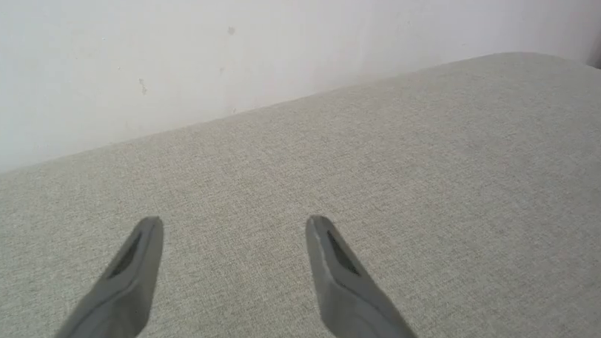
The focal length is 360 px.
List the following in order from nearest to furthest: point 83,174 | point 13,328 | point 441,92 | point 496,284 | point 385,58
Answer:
point 13,328, point 496,284, point 83,174, point 441,92, point 385,58

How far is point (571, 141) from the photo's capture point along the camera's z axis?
0.328 meters

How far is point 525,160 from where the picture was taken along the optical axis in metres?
0.298

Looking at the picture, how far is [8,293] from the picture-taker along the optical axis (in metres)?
0.177

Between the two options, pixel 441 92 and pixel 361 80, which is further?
pixel 361 80

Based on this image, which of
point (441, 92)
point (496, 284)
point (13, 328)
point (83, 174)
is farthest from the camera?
point (441, 92)

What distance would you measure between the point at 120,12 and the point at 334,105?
26.0 centimetres

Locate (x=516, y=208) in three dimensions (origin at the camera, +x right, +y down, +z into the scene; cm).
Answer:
(13.6, 2.5, 25.1)

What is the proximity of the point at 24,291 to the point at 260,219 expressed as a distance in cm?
14.0

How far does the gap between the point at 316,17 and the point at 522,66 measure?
0.267 m

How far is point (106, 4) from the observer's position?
37.5cm

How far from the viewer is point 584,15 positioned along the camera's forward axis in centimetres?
83.3

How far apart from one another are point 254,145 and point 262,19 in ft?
0.797

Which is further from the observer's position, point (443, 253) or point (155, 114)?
point (155, 114)

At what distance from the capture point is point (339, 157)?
0.291 metres

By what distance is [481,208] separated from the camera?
0.249m

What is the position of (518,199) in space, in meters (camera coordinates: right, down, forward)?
(0.141, 0.020, 0.258)

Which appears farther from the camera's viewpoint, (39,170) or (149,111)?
(149,111)

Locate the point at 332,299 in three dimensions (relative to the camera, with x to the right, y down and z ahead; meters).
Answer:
(0.007, 0.029, 0.082)

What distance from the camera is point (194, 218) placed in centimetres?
22.9

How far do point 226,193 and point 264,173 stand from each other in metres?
0.035

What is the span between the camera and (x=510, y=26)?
2.397ft

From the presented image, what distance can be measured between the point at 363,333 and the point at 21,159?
50.5 cm
